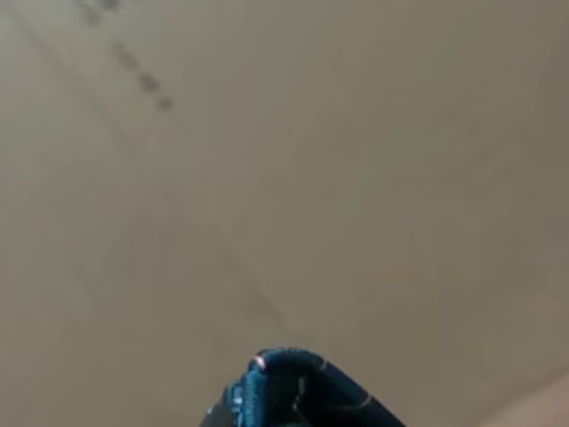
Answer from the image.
How far off is pixel (102, 408) from pixel (409, 102) (centimeters)?
=> about 46.1cm
How far off is pixel (113, 217) from pixel (550, 341) (centimeters)?
=> about 50.4cm
How far off is pixel (163, 33) from pixel (323, 193) (centimeters)?
=> about 21.8cm
Which one is closer up, pixel (102, 408) or pixel (409, 102)?
=> pixel (409, 102)
How far away from the viewer does pixel (323, 193) sit (centimeters)?
=> about 69.5cm
